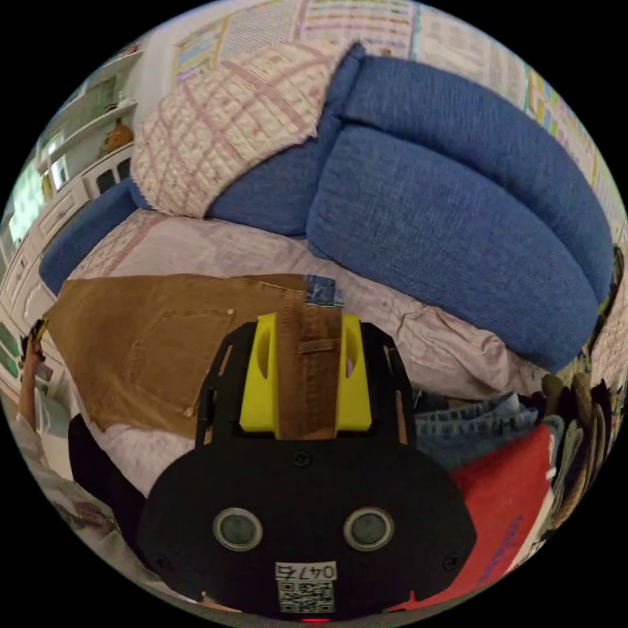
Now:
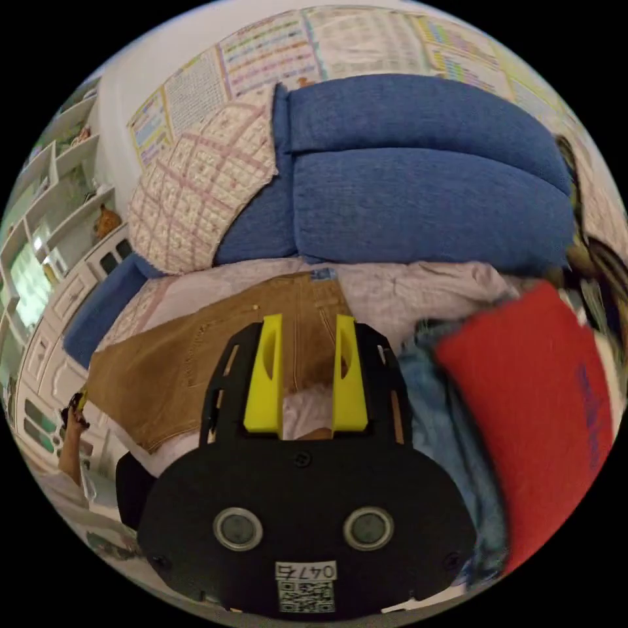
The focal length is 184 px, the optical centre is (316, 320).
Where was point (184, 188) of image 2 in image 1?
[198, 120]
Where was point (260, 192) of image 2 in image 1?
[285, 151]
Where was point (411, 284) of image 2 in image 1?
[419, 331]
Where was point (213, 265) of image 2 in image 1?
[205, 217]
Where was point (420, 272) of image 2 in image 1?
[433, 320]
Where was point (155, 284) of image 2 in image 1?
[142, 216]
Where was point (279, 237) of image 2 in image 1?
[288, 212]
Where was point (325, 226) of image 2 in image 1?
[350, 224]
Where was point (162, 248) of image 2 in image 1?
[157, 181]
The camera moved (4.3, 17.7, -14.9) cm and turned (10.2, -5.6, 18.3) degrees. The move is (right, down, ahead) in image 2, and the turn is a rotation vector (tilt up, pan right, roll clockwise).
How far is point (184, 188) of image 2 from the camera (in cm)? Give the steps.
In image 1: (198, 120)
Lens distortion: too large to triangulate
Depth: about 84.3 cm
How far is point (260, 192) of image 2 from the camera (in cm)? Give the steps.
In image 1: (285, 151)
Lens distortion: too large to triangulate
Depth: about 83.7 cm
